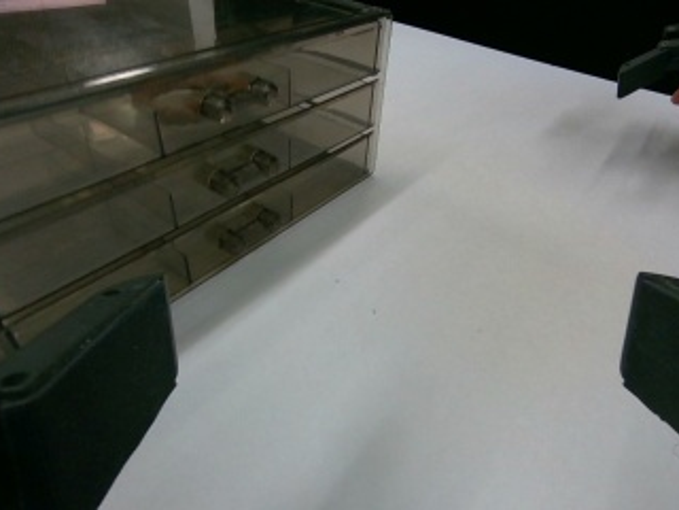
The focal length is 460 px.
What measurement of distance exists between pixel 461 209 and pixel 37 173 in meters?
0.229

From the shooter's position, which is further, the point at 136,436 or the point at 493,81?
the point at 493,81

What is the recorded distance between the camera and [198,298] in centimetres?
22.1

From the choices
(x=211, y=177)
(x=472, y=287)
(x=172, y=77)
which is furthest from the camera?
(x=472, y=287)

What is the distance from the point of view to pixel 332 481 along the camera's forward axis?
158 mm

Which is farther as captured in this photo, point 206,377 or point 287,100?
point 287,100

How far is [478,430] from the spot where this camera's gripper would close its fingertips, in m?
0.096

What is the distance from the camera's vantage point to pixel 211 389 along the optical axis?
0.600ft

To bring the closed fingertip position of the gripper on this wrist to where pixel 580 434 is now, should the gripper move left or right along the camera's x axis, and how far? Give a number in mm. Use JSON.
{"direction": "right", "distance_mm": 81}

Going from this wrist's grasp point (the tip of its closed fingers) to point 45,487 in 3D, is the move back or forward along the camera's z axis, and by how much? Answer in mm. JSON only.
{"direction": "back", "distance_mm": 56}

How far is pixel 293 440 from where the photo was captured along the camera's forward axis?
169 millimetres

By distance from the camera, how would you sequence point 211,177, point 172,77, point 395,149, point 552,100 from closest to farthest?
1. point 172,77
2. point 211,177
3. point 395,149
4. point 552,100

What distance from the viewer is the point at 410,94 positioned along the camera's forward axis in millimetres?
446

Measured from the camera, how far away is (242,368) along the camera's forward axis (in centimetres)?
19.1

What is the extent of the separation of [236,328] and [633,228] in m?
0.259

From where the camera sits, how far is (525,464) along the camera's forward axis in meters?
0.167

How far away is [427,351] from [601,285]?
0.384ft

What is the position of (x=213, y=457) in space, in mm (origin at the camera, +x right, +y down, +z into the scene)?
(-44, 71, 162)

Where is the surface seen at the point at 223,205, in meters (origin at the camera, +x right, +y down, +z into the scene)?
(-0.053, -0.023, 0.216)

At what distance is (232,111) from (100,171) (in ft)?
0.196

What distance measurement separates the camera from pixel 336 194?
11.61 inches

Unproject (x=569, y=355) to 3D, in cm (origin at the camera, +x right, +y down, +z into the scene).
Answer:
(10.7, 4.7, 20.8)

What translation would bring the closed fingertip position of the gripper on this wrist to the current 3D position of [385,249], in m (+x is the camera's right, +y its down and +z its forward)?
(0.012, -0.011, 0.146)

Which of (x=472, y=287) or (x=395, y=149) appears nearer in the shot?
(x=472, y=287)

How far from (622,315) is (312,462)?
0.574 feet

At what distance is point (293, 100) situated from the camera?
22.6cm

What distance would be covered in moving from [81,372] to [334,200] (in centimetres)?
23.8
